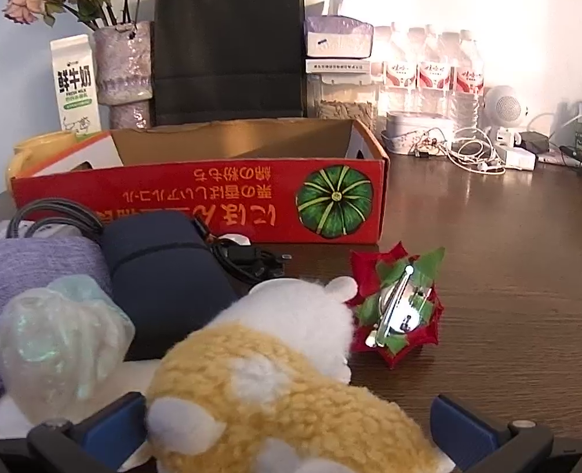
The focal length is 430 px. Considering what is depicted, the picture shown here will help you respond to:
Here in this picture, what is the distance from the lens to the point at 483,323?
24.2 cm

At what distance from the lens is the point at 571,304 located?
26.1cm

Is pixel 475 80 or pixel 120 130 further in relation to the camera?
pixel 475 80

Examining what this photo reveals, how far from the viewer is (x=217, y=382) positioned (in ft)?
0.40

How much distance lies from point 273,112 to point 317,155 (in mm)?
187

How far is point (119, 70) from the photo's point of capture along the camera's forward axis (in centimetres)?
67.2

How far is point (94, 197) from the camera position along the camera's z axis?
338 millimetres

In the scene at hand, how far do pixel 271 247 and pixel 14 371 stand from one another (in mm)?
228

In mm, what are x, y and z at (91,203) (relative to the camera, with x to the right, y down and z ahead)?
(-168, -32, 340)

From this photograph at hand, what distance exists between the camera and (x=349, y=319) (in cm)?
18.8

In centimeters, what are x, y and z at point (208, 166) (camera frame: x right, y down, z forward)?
(-6.2, -5.4, 32.2)

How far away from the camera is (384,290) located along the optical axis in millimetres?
207

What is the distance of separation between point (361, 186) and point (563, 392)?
203 mm

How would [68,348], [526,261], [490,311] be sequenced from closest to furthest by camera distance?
[68,348], [490,311], [526,261]

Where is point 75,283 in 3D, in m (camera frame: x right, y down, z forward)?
(-0.095, 0.018, 0.172)

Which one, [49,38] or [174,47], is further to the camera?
[49,38]

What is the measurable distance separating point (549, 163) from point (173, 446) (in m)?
0.78

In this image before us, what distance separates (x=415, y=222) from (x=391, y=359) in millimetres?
214

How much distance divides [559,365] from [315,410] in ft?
0.55

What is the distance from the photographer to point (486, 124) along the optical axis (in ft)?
2.37

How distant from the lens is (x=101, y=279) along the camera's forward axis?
262 mm

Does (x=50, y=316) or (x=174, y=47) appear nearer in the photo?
(x=50, y=316)

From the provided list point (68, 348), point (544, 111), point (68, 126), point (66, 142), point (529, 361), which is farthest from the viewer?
point (544, 111)
